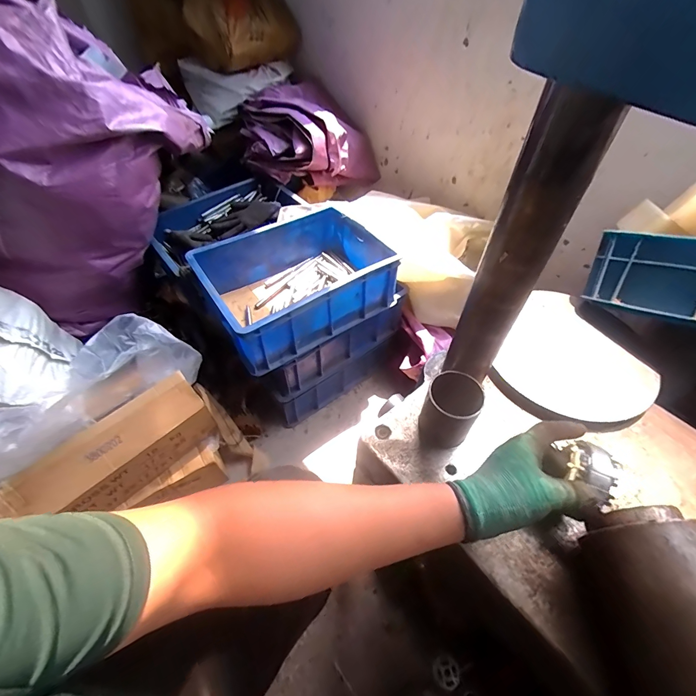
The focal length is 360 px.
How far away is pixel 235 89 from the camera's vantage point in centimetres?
113.4

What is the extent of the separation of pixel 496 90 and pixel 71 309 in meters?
1.131

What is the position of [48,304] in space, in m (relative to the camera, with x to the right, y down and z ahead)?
(-0.682, -0.099, 0.826)

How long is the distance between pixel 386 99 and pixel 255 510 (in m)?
1.122

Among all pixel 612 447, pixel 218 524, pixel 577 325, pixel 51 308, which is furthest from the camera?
pixel 51 308

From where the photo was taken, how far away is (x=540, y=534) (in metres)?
0.431

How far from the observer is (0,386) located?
676 millimetres

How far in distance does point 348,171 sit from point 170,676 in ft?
3.696

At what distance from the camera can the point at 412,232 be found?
37.35 inches

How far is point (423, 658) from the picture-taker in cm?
69.2

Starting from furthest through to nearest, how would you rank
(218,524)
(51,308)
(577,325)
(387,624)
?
(51,308) > (387,624) > (577,325) > (218,524)

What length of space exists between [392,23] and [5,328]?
1.148 meters

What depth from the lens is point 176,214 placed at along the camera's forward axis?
1000 mm

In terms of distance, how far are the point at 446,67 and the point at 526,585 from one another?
107.1cm

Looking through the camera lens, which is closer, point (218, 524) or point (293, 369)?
point (218, 524)

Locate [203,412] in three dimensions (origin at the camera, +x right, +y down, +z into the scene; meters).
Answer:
(-0.314, 0.141, 0.792)

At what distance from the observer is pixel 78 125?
639 mm

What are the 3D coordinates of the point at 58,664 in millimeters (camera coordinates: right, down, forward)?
(-170, 185, 212)

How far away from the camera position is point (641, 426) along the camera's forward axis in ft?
1.702

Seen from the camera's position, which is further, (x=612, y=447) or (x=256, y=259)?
(x=256, y=259)

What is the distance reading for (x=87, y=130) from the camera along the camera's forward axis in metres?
0.633

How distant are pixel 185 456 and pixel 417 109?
107.8 cm

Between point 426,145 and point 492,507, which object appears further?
point 426,145
